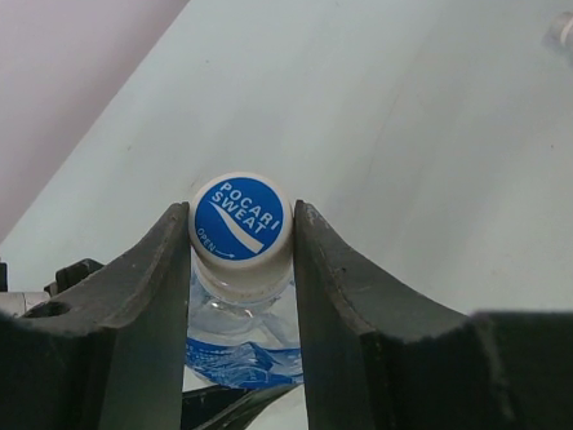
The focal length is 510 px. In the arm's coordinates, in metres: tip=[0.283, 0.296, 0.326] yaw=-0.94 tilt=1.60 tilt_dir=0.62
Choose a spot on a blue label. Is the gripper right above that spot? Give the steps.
Blue label: pixel (239, 215)
Where the gripper would land: (242, 216)
Offset right in the image ≈ 0.006 m
Offset up in the image ≈ -0.009 m
Image right, in the arm's axes = (cos(yaw), sin(yaw)) = (cos(-0.94), sin(-0.94)) = (0.590, -0.808)
Image up, in the arm's axes = (-sin(yaw), cos(yaw)) = (0.808, 0.590)
Move = offset right × image right + offset up × image up = 0.006 × (0.590, -0.808) + (-0.009) × (0.808, 0.590) = (-0.004, -0.010) m
Target = tip + move = (0.283, 0.296) + (-0.004, -0.010) = (0.279, 0.286) m
Distance to move = √((-0.004)² + (-0.010)²) = 0.011 m
Lined up (within 0.02 m)? 0.011 < 0.02, so yes
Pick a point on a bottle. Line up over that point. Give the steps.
Bottle: pixel (243, 320)
Where the gripper would land: (242, 216)
Offset right in the image ≈ -0.022 m
Offset up in the image ≈ -0.011 m
Image right, in the arm's axes = (cos(yaw), sin(yaw)) = (cos(-0.94), sin(-0.94)) = (0.590, -0.808)
Image up, in the arm's axes = (-sin(yaw), cos(yaw)) = (0.808, 0.590)
Move = offset right × image right + offset up × image up = -0.022 × (0.590, -0.808) + (-0.011) × (0.808, 0.590) = (-0.022, 0.011) m
Target = tip + move = (0.283, 0.296) + (-0.022, 0.011) = (0.261, 0.307) m
Distance to move = √((-0.022)² + 0.011²) = 0.025 m
Lined up before the move (within 0.02 m)? 0.025 ≥ 0.02, so no
